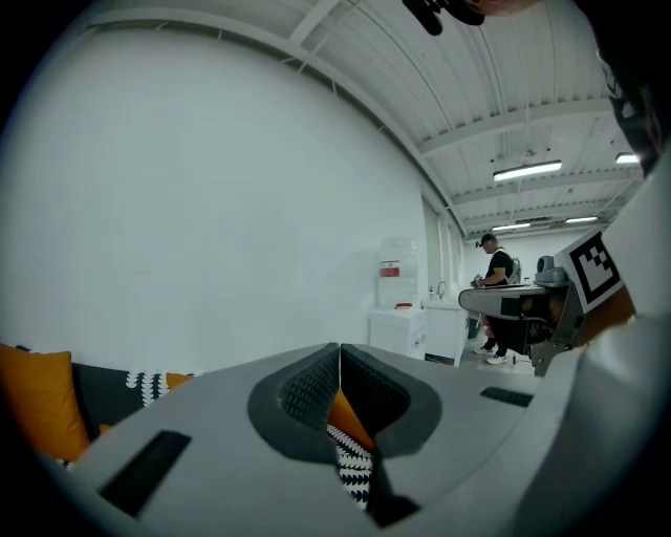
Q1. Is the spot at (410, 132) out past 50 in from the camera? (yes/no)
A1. yes

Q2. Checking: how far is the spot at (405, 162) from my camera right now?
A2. 1.92 m

